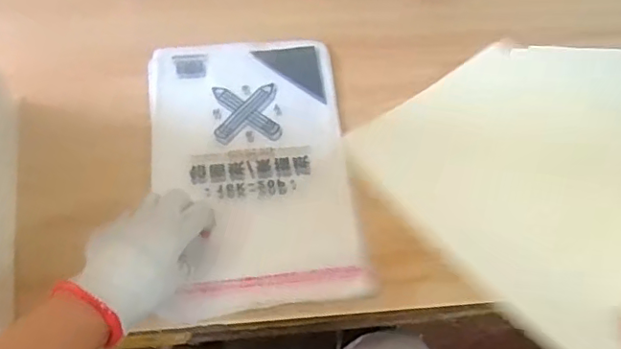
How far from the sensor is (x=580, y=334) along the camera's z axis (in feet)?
1.244

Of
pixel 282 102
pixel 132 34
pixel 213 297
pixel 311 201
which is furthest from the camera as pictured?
pixel 132 34

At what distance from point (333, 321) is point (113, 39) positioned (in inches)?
17.45

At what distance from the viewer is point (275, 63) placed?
2.135 feet

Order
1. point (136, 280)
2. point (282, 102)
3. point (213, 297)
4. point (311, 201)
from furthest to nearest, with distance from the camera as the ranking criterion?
point (282, 102) > point (311, 201) > point (213, 297) > point (136, 280)

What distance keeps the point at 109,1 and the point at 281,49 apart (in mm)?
245

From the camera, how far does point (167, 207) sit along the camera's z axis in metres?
0.488

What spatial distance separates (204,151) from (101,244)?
0.552ft

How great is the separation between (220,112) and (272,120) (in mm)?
58

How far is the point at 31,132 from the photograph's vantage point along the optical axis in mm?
603

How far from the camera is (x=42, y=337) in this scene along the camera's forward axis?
1.138 feet

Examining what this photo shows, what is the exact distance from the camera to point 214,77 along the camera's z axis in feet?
2.103

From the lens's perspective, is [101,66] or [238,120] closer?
[238,120]

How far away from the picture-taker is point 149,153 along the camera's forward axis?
590 mm

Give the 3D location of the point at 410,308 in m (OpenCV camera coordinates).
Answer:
(0.093, 0.125, 0.521)

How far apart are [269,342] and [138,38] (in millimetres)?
862

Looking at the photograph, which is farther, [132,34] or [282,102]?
[132,34]

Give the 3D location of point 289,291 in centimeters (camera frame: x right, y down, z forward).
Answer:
(-1.9, 11.1, 52.9)

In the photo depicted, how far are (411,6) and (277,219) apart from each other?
37.3 centimetres

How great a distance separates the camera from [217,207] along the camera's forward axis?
1.825 feet

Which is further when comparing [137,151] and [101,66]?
[101,66]

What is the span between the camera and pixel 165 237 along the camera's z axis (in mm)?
467

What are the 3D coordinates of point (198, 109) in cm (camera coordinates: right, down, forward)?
(-12.3, -7.1, 61.8)
